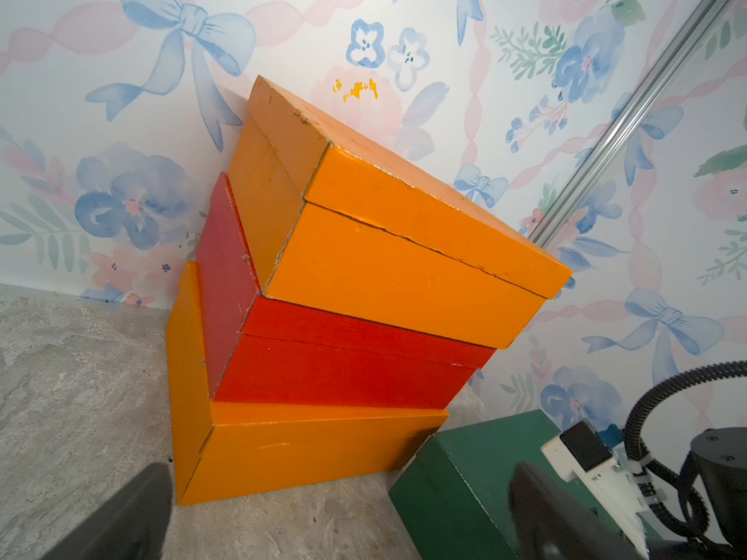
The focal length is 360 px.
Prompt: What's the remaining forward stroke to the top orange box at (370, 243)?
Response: about 7.6 in

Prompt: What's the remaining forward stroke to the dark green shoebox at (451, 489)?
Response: about 7.8 in

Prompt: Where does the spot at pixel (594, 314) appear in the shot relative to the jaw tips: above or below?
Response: above

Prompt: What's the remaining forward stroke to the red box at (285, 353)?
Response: about 7.5 in

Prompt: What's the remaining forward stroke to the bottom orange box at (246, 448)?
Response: about 6.7 in

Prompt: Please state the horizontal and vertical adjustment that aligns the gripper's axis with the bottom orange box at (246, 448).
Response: 3.6 in left, 7.9 in down

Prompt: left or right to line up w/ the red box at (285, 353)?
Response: left

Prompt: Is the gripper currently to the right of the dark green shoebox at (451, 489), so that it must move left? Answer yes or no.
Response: no

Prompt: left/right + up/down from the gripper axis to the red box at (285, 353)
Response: 2.0 in left, 4.4 in down

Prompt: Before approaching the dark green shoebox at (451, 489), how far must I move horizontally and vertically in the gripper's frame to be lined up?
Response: 4.9 in right, 11.9 in down

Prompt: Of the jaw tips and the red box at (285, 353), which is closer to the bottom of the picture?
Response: the jaw tips

